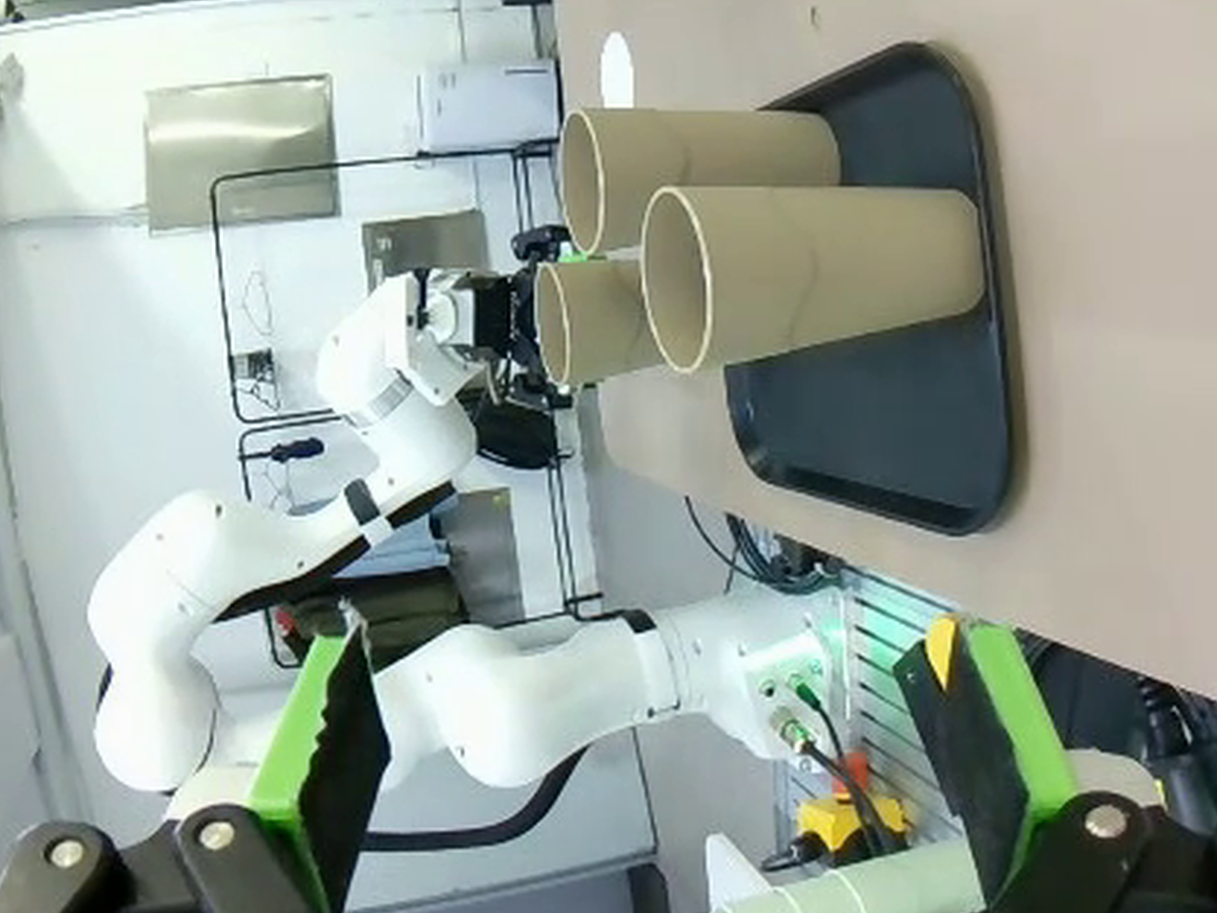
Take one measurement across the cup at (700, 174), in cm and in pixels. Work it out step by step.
Actual size ≈ 16.7 cm
Edge pixels: (565, 183), (838, 165)
Size in pixels = √((838 − 565)² + (183 − 165)²) = 274 px
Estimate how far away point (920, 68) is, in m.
0.53
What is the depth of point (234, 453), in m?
4.08
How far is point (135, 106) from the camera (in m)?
3.95
